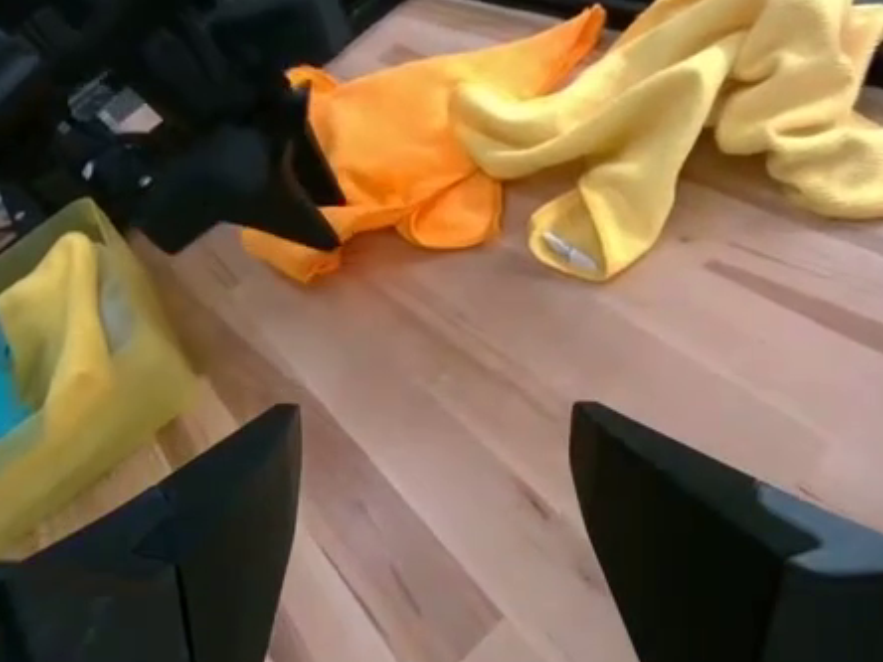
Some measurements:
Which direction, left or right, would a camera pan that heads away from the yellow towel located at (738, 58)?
left
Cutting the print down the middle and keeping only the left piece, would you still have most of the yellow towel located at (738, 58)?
no
